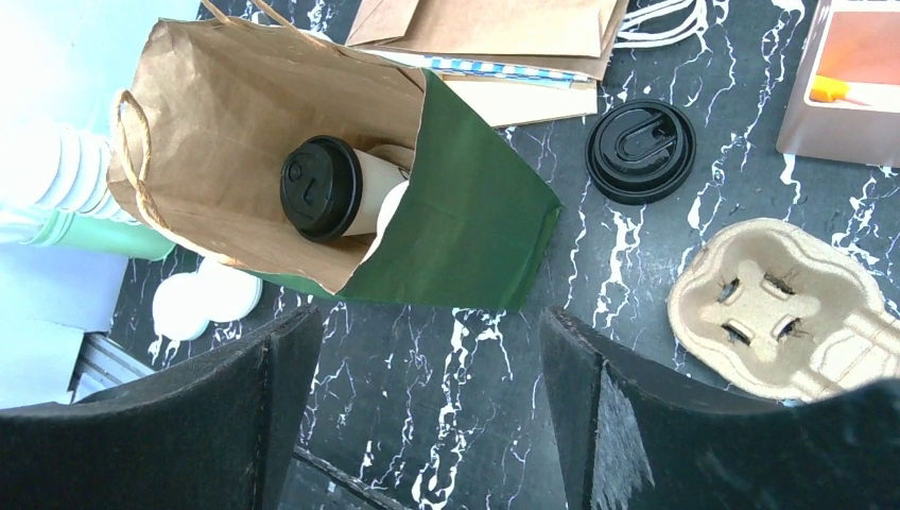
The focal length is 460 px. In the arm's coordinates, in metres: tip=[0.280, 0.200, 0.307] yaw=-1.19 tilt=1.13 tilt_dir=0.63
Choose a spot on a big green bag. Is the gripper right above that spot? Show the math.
Big green bag: pixel (245, 87)
Going straight down, the gripper lands at: (588, 336)
Offset right in the image: about -0.204 m
Offset up in the image: about 0.184 m
Image right, in the arm's axes = (cos(yaw), sin(yaw)) = (cos(-1.19), sin(-1.19)) = (0.372, -0.928)
Image up, in the arm's axes = (-sin(yaw), cos(yaw)) = (0.928, 0.372)
Move = offset right * image right + offset up * image up = -0.204 * (0.372, -0.928) + 0.184 * (0.928, 0.372) = (0.095, 0.258) m
New position = tip + move = (0.280, 0.200) + (0.095, 0.258) = (0.375, 0.458) m
Length of the move = sqrt(0.095^2 + 0.258^2) = 0.275 m
Lined up (within 0.02 m)? 0.275 >= 0.02, so no
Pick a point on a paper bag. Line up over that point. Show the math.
Paper bag: pixel (541, 34)
Going straight down, the gripper lands at: (588, 336)
Offset right in the image: about -0.012 m
Offset up in the image: about 0.261 m
Image right, in the arm's axes = (cos(yaw), sin(yaw)) = (cos(-1.19), sin(-1.19)) = (0.372, -0.928)
Image up, in the arm's axes = (-sin(yaw), cos(yaw)) = (0.928, 0.372)
Move = offset right * image right + offset up * image up = -0.012 * (0.372, -0.928) + 0.261 * (0.928, 0.372) = (0.238, 0.108) m
New position = tip + move = (0.280, 0.200) + (0.238, 0.108) = (0.518, 0.308) m
Length of the move = sqrt(0.238^2 + 0.108^2) = 0.261 m
Lined up already (within 0.02 m)? 0.261 >= 0.02, so no
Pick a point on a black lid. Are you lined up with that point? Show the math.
Black lid: pixel (642, 140)
Going straight down, the gripper lands at: (588, 336)
Offset right in the image: about 0.060 m
Offset up in the image: about 0.159 m
Image right, in the arm's axes = (cos(yaw), sin(yaw)) = (cos(-1.19), sin(-1.19)) = (0.372, -0.928)
Image up, in the arm's axes = (-sin(yaw), cos(yaw)) = (0.928, 0.372)
Move = offset right * image right + offset up * image up = 0.060 * (0.372, -0.928) + 0.159 * (0.928, 0.372) = (0.170, 0.003) m
New position = tip + move = (0.280, 0.200) + (0.170, 0.003) = (0.450, 0.203) m
Length of the move = sqrt(0.170^2 + 0.003^2) = 0.170 m
Lined up (within 0.02 m)? 0.170 >= 0.02, so no
